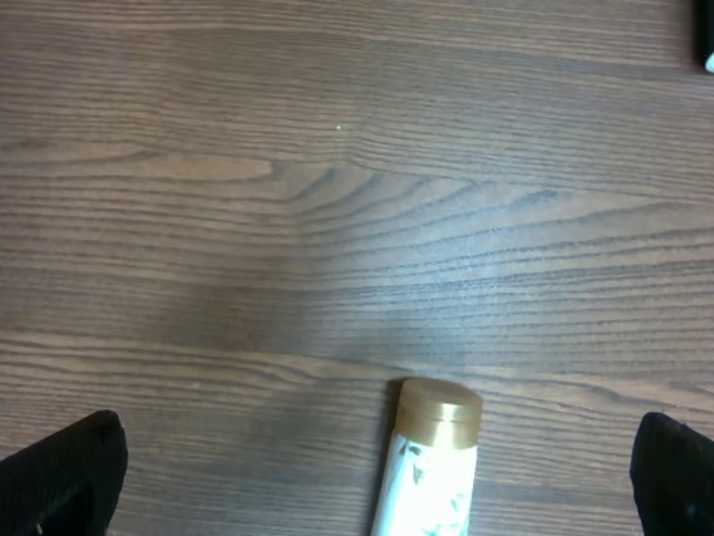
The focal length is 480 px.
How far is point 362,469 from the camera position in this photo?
0.30 meters

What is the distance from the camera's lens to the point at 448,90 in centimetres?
31.7

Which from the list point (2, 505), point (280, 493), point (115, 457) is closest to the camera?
point (2, 505)

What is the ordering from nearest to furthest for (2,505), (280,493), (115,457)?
(2,505)
(115,457)
(280,493)

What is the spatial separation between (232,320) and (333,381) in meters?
0.07

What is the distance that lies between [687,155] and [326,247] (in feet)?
0.82

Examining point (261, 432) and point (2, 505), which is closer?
point (2, 505)

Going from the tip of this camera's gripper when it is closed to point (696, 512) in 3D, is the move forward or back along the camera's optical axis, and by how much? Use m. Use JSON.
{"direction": "back", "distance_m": 0.025}

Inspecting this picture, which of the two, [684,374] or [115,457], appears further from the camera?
[684,374]

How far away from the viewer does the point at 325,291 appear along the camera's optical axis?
1.011 feet

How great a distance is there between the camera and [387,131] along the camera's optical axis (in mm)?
315

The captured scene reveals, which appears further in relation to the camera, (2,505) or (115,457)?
(115,457)

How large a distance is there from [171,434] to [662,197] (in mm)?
352

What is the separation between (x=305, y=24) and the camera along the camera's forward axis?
0.32 meters

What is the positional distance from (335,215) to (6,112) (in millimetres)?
221

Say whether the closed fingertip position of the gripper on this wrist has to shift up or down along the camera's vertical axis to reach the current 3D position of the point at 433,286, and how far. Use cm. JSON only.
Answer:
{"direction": "up", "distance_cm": 2.2}

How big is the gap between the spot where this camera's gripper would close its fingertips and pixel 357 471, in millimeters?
226

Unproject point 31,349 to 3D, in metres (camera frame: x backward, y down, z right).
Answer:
(-0.305, 0.051, -0.203)

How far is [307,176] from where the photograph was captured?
0.31 meters

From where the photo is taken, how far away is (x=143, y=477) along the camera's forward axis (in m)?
0.30

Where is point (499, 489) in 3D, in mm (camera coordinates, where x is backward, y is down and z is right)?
(-301, 140, 90)

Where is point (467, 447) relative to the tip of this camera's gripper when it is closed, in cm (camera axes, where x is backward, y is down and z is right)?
(-16.8, 6.5, 5.9)

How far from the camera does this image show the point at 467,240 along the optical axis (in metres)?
0.31

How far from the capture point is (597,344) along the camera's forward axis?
0.31 metres

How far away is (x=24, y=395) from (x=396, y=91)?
11.94 inches

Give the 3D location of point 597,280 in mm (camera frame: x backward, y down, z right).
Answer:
(-309, 8, 157)

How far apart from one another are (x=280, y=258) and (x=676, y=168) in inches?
10.58
